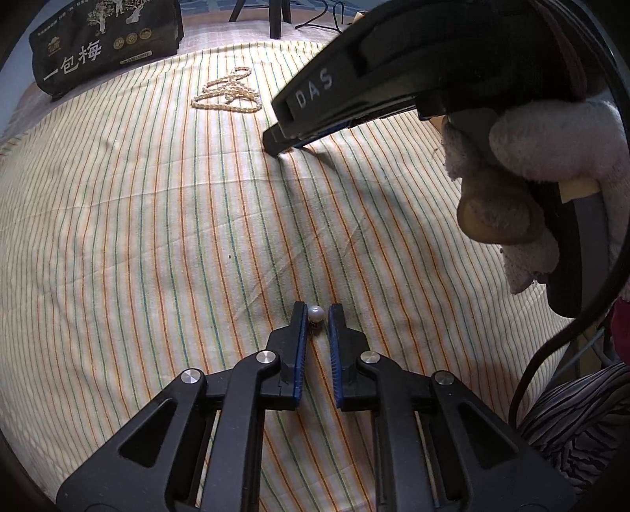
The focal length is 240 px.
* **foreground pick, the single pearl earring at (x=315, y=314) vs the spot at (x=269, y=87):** single pearl earring at (x=315, y=314)
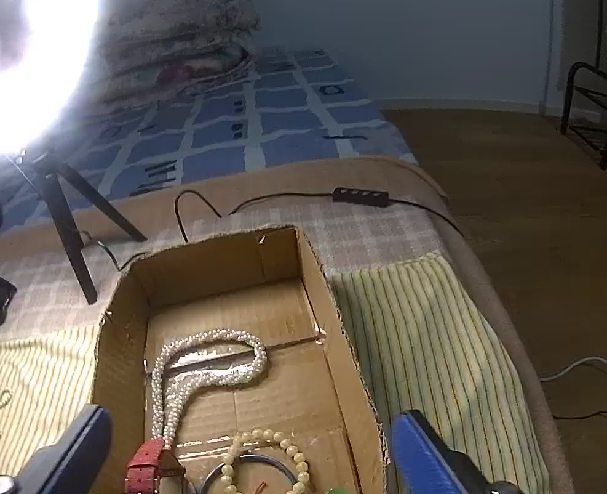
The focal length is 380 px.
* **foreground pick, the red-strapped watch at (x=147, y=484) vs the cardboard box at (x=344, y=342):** red-strapped watch
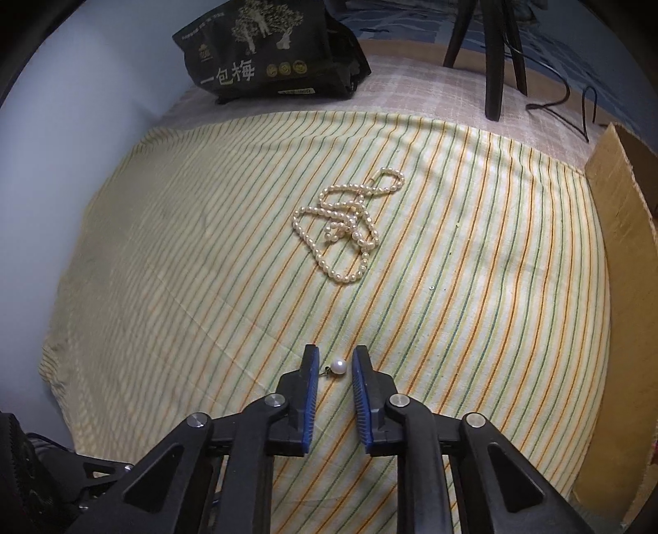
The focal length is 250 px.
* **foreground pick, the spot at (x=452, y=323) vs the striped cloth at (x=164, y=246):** spot at (x=452, y=323)
